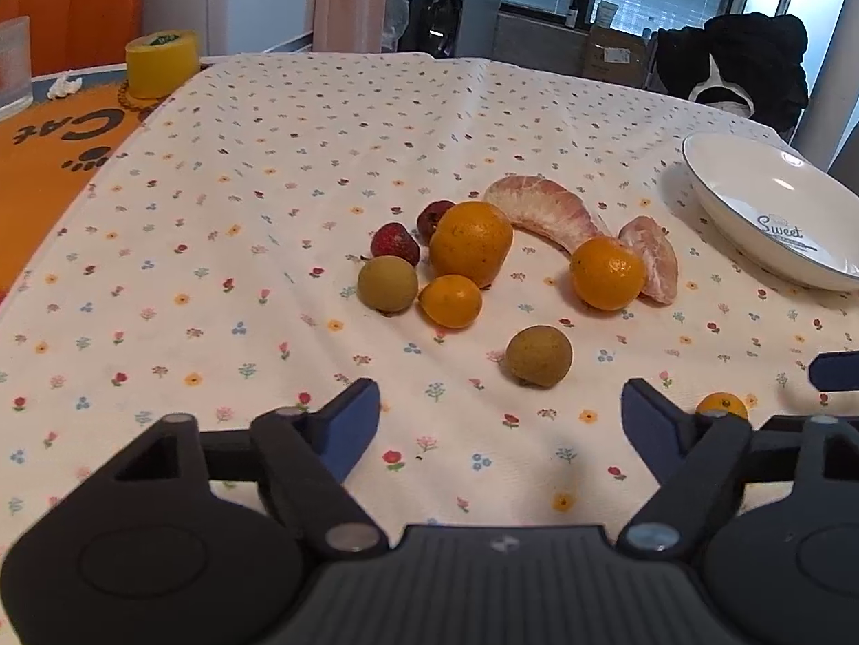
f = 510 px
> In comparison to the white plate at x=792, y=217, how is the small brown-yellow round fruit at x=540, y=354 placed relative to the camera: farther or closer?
Closer
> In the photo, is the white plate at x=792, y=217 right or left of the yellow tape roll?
Right
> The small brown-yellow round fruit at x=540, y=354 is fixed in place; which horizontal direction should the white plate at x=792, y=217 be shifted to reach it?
Left
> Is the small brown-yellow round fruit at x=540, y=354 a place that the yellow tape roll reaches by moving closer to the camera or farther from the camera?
Closer
